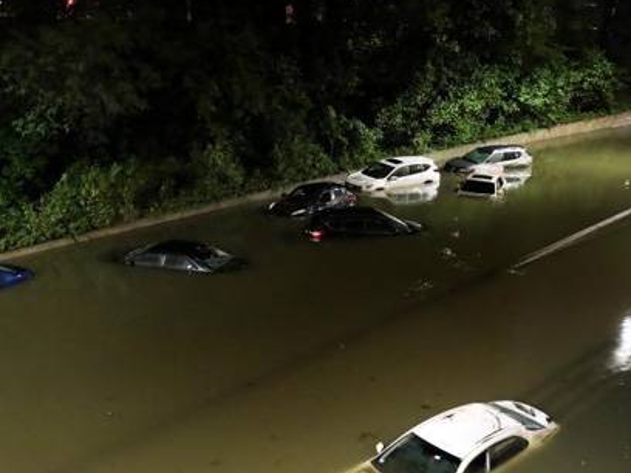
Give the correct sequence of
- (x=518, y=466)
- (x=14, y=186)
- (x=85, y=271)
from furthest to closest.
(x=14, y=186)
(x=85, y=271)
(x=518, y=466)

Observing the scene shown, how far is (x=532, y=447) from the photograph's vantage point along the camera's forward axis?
11.5 m

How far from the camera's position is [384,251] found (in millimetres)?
21252

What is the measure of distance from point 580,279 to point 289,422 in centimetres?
928

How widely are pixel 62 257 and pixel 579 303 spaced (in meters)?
13.5

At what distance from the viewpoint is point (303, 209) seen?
2518 cm

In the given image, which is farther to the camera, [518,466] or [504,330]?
[504,330]

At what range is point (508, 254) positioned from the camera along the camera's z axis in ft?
68.0

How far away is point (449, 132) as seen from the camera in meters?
38.2

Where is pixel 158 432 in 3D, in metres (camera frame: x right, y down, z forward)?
(-2.44, 3.08, 12.74)

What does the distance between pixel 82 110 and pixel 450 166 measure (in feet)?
50.6

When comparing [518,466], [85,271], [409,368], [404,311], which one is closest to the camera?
[518,466]

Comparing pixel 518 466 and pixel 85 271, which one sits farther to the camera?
pixel 85 271

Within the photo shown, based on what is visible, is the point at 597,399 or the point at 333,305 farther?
the point at 333,305

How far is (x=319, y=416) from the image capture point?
1290cm

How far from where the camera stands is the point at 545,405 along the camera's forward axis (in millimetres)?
12854

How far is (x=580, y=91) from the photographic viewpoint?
148ft

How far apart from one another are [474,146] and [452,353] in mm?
24650

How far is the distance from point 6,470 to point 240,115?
17.8 m

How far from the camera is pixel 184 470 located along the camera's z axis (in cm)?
1168

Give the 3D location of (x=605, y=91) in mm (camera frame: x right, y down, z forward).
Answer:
(17736, -8856, 45037)

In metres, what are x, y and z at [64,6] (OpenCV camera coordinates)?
(-7.17, -6.64, 22.99)

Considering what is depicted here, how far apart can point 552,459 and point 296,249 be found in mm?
11631
